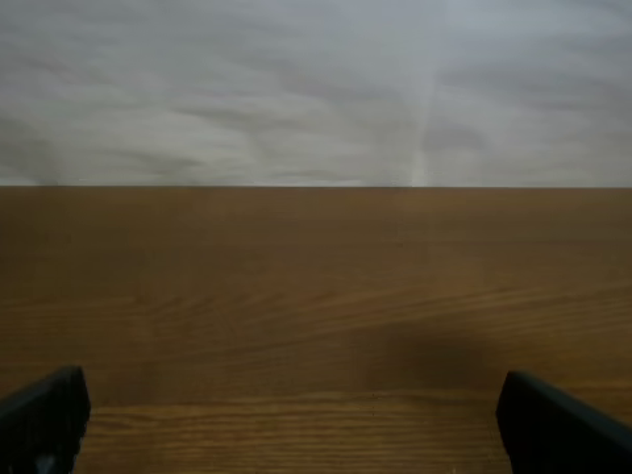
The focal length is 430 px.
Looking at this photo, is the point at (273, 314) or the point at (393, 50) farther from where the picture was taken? point at (393, 50)
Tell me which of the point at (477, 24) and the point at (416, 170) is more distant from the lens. point at (416, 170)
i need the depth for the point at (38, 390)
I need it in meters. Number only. 0.079
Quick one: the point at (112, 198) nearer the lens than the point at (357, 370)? nope
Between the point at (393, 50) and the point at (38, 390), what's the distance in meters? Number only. 0.590
